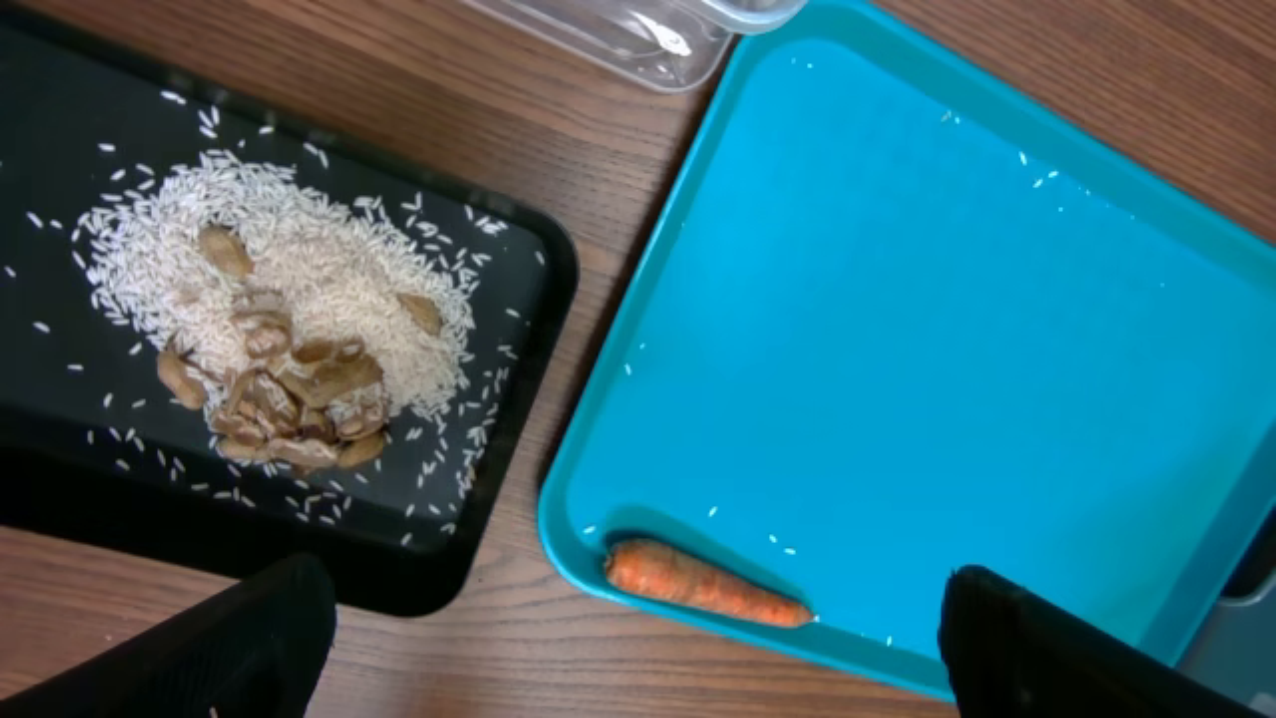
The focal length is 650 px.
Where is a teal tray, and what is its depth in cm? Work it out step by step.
Pixel: (932, 377)
Endpoints: (830, 664), (1072, 126)
Size in pixels = sqrt((1072 - 830)^2 + (664 - 126)^2) = 590 px
Actual size: about 30.5 cm
Distance = focal length * actual size / size in pixels = 650 * 30.5 / 590 = 33.6 cm
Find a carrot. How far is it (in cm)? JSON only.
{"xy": [652, 571], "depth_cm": 31.6}
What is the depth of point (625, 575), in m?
0.31
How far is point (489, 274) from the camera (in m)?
0.29
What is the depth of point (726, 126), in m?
0.29
